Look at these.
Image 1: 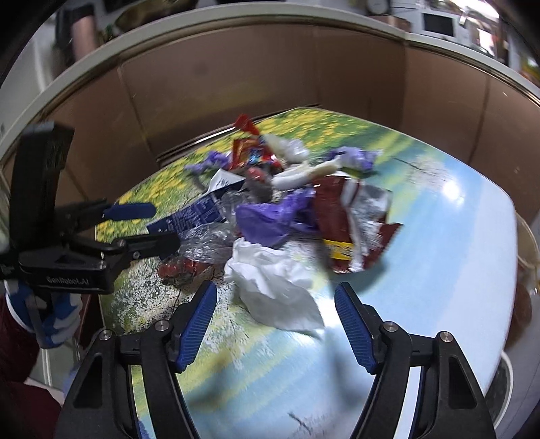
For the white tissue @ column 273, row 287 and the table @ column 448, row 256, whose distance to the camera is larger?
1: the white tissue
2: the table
2
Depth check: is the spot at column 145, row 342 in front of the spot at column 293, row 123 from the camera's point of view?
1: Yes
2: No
1
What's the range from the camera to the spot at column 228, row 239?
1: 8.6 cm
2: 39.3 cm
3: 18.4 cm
3
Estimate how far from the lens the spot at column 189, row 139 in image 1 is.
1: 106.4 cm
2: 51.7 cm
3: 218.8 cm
2
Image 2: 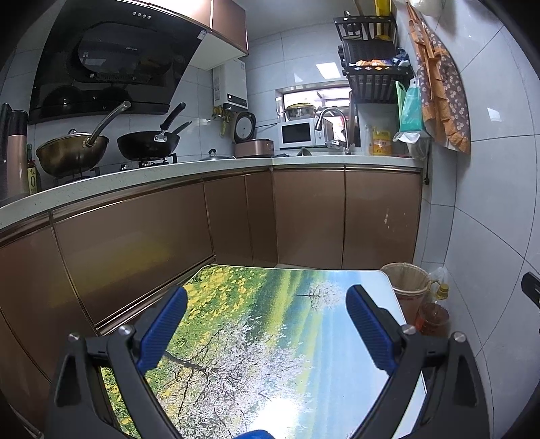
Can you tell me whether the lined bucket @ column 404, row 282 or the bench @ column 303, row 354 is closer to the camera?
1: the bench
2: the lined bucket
1
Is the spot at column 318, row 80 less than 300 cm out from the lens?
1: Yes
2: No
1
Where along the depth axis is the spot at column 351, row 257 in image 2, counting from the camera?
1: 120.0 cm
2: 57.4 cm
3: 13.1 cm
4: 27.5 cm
1
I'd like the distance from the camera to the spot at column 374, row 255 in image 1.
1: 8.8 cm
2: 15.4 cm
2
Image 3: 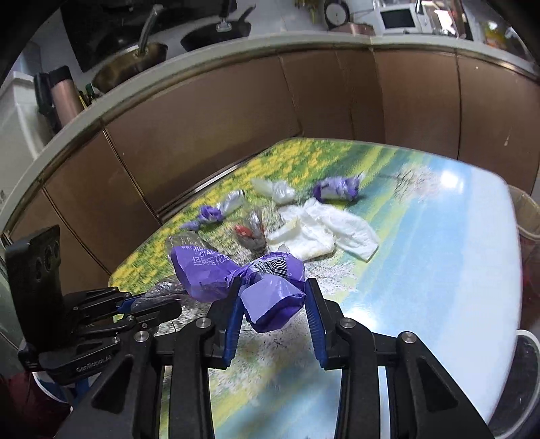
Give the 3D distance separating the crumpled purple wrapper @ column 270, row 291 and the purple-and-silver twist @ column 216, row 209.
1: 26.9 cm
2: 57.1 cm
1
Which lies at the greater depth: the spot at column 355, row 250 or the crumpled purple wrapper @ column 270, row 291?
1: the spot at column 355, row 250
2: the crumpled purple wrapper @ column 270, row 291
1
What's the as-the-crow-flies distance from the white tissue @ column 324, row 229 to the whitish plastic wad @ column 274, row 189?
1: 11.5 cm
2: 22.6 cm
1
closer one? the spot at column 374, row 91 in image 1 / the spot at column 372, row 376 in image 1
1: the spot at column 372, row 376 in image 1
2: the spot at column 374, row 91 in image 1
1
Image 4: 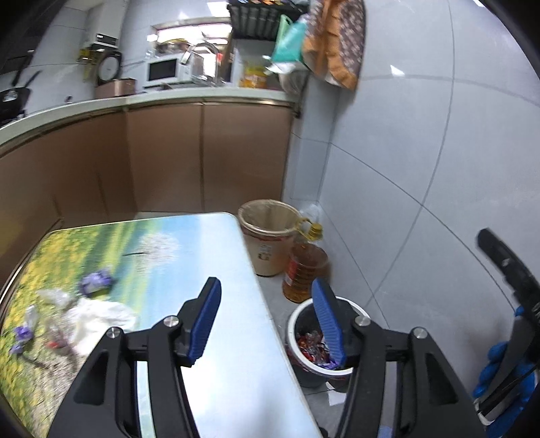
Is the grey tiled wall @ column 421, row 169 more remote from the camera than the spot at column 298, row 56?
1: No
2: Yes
1
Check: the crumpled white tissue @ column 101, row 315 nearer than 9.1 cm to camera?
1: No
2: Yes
1
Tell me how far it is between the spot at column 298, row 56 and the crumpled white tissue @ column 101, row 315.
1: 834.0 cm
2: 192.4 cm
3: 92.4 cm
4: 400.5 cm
3
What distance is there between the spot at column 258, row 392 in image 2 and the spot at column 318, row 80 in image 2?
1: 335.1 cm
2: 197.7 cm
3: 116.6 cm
2
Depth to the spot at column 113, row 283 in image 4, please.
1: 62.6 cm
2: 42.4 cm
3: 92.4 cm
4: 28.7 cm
4
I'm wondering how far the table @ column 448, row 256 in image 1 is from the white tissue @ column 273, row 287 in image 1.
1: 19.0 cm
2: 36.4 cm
1
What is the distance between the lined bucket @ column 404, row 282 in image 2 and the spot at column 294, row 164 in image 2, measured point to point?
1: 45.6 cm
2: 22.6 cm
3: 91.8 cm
3
